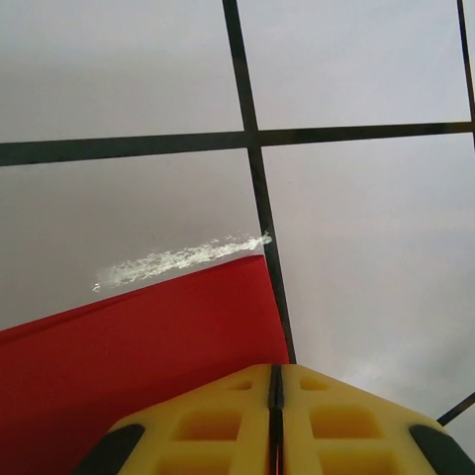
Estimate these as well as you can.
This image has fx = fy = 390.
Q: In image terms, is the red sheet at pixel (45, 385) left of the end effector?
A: yes
